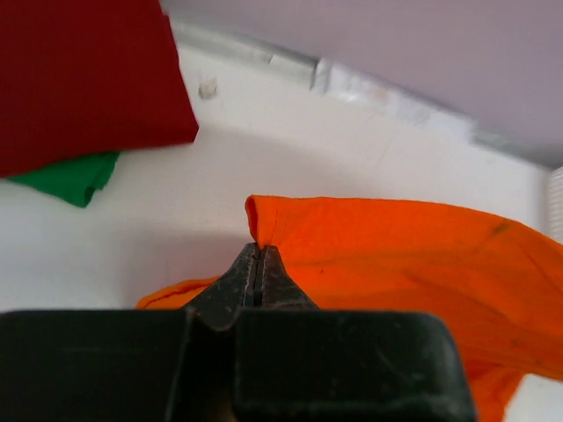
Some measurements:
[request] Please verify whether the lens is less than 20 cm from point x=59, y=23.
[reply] no
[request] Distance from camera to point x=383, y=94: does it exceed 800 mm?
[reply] no
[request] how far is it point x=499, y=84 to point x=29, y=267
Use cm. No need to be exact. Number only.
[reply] 67
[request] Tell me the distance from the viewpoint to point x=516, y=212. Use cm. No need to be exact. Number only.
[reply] 62
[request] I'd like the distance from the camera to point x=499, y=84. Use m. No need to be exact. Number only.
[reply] 0.52
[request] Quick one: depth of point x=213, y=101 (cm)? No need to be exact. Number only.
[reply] 45
